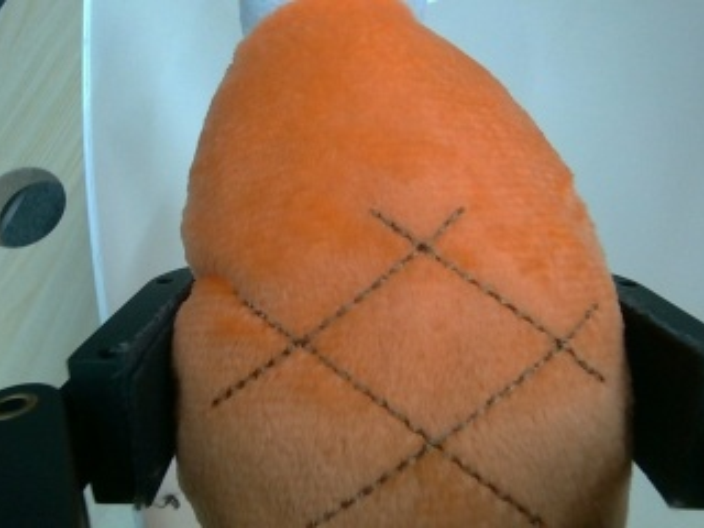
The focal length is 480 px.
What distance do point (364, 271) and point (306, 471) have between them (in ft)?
0.089

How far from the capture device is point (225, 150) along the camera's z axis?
0.075 meters

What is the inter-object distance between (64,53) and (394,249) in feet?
1.043

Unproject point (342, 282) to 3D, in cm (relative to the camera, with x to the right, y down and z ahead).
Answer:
(-0.1, 0.3, 6.5)

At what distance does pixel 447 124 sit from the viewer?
0.070 metres

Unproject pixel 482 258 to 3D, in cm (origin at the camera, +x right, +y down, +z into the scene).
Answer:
(1.8, -0.1, 6.6)

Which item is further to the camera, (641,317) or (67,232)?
(67,232)

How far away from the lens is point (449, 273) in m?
0.065

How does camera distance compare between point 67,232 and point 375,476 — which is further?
point 67,232

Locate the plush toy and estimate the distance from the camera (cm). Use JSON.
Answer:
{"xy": [386, 166], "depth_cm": 6.8}

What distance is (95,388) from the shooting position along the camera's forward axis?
6.4cm

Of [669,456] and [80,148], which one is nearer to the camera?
[669,456]

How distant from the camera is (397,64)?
2.88 inches

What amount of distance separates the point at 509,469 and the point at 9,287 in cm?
27.9

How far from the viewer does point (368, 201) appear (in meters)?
0.067

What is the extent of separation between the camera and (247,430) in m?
0.065

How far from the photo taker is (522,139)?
74mm
